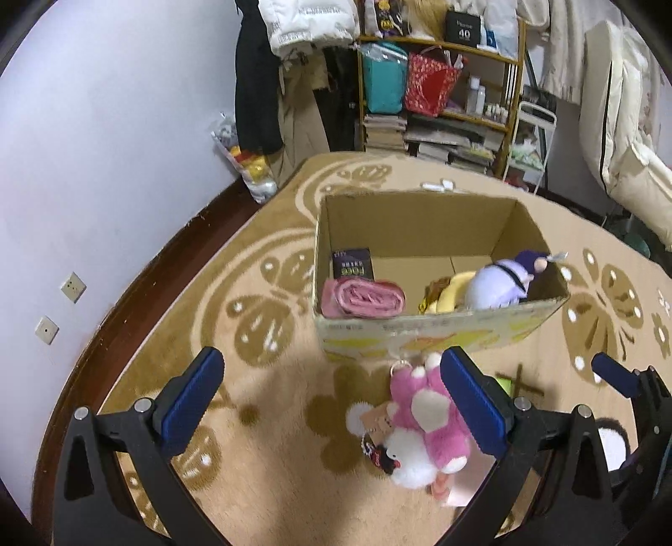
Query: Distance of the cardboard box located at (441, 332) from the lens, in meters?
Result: Approximately 0.203 meters.
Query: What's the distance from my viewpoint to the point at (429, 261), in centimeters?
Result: That's 33.9 centimeters.
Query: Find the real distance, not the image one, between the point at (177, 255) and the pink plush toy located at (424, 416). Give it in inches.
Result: Just about 46.6 inches.
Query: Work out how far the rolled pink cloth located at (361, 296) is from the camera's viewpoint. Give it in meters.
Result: About 0.168 meters from the camera.
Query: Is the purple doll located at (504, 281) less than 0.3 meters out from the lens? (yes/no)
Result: yes
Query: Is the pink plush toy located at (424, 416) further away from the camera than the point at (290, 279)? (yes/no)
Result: no
